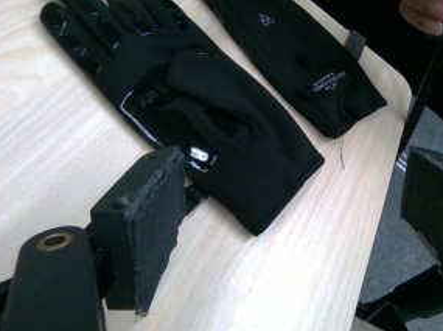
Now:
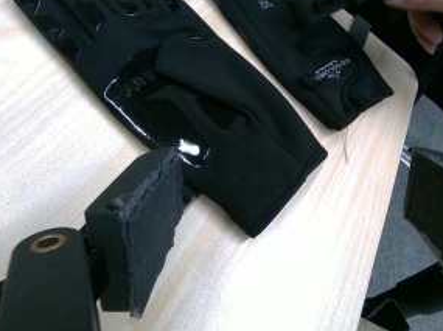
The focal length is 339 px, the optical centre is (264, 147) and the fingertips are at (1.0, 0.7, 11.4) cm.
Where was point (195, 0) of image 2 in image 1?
[201, 19]
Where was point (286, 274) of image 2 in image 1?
[287, 270]
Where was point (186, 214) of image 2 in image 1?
[195, 215]
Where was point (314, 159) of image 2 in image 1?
[312, 164]
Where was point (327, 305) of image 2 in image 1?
[324, 299]
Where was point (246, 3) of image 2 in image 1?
[248, 21]
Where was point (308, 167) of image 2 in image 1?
[306, 171]
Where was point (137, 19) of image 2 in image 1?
[150, 37]
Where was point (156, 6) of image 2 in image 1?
[167, 26]
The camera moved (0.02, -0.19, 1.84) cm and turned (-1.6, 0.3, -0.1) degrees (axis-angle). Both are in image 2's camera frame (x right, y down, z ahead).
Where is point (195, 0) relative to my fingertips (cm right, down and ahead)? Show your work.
Same point in image 1: (201, 19)
Lens distortion: small
With the camera's turn undone = (201, 19) rotated by (1.6, -0.3, 0.1) degrees = (199, 8)
Shift in y = 8 - 0 = 8 px, too small to triangulate
Depth by eye ~ 25.2 cm
Right of the camera = (x - centre x) * depth / focal length = (195 - 264) * 25.2 / 339 = -5.1 cm
Down from the camera = (y - centre y) * depth / focal length = (0 - 147) * 25.2 / 339 = -10.9 cm
Offset = (right, down, depth) - fingertips = (-5.1, -10.9, 25.2) - (1.0, 0.7, 11.4) = (-6.1, -11.6, 13.8) cm
Between the fingers? no
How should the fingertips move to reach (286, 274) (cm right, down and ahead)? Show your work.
Same point in image 1: (287, 270)
Lens distortion: small
With the camera's turn undone = (287, 270) rotated by (1.6, -0.3, 0.1) degrees = (285, 259)
Shift in y = 259 - 274 = -15 px
Pixels from centre = 259 - 147 = 112 px
Depth = (focal length * move down - pixels from centre * move ahead) / shift = (339 * (-0.19) - 112 * 1.84) / (-15) = (-64.41 - 206.08) / (-15) = -270.49 / (-15) = 18.0 cm
Right of the camera = (x - centre x) * depth / focal length = (286 - 264) * 18.0 / 339 = 1.2 cm
Down from the camera = (y - centre y) * depth / focal length = (274 - 147) * 18.0 / 339 = 6.7 cm
Offset = (right, down, depth) - fingertips = (1.2, 6.7, 18.0) - (1.0, 0.7, 11.4) = (0.2, 6.0, 6.6) cm
Between the fingers? no
